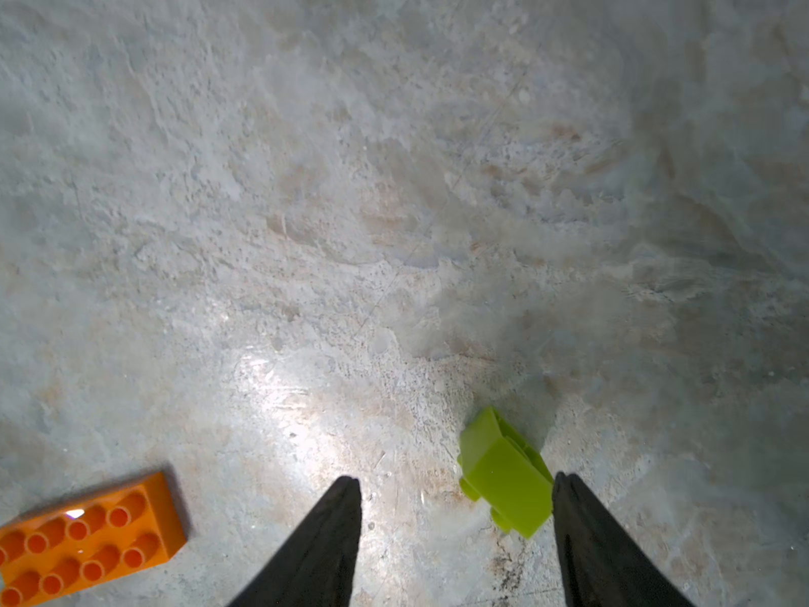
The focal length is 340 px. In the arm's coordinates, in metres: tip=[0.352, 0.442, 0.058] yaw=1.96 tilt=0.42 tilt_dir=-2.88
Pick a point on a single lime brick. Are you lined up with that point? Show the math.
Single lime brick: pixel (504, 475)
Going straight down, the gripper lands at: (446, 422)
Gap right in the image ≈ 0.019 m
Gap up in the image ≈ -0.008 m
Image right, in the arm's axes = (cos(yaw), sin(yaw)) = (cos(1.96), sin(1.96)) = (-0.379, 0.925)
Image up, in the arm's axes = (-sin(yaw), cos(yaw)) = (-0.925, -0.379)
Move = gap right × image right + gap up × image up = 0.019 × (-0.379, 0.925) + (-0.008) × (-0.925, -0.379) = (0.000, 0.021) m
Target = tip + move = (0.352, 0.442) + (0.000, 0.021) = (0.352, 0.463) m
Length of the move = √(0.000² + 0.021²) = 0.021 m
Lined up (within 0.02 m)? 0.021 ≥ 0.02, so no
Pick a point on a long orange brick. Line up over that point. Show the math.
Long orange brick: pixel (87, 540)
Going straight down, the gripper lands at: (446, 422)
Gap right in the image ≈ -0.141 m
Gap up in the image ≈ -0.041 m
Image right, in the arm's axes = (cos(yaw), sin(yaw)) = (cos(1.96), sin(1.96)) = (-0.379, 0.925)
Image up, in the arm's axes = (-sin(yaw), cos(yaw)) = (-0.925, -0.379)
Move = gap right × image right + gap up × image up = -0.141 × (-0.379, 0.925) + (-0.041) × (-0.925, -0.379) = (0.091, -0.115) m
Target = tip + move = (0.352, 0.442) + (0.091, -0.115) = (0.443, 0.327) m
Length of the move = √(0.091² + (-0.115)²) = 0.147 m
Lined up before the move (within 0.02 m)? 0.147 ≥ 0.02, so no
